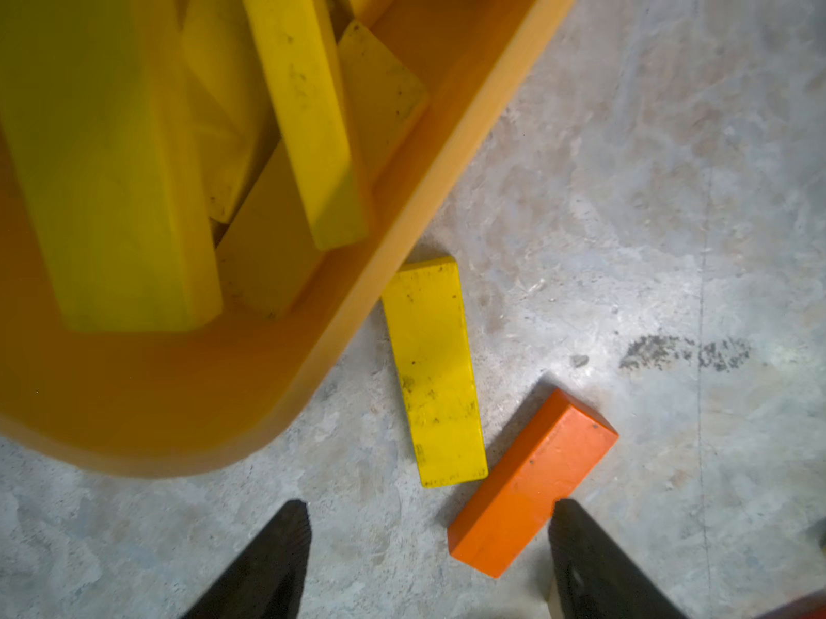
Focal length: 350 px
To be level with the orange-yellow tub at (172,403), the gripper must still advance 1.7 cm.
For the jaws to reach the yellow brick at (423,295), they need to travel 0.3 cm left, 3.6 cm up and 5.5 cm forward.
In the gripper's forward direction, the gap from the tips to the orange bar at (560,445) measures 4.5 cm.
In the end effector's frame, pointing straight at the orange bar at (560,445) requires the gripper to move down.
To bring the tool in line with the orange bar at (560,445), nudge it right.
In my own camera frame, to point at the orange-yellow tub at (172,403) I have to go up.
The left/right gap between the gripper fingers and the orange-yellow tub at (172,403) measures 7.5 cm left.
